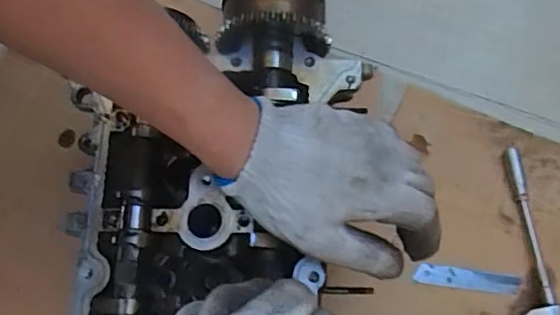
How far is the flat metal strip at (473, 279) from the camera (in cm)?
51.1
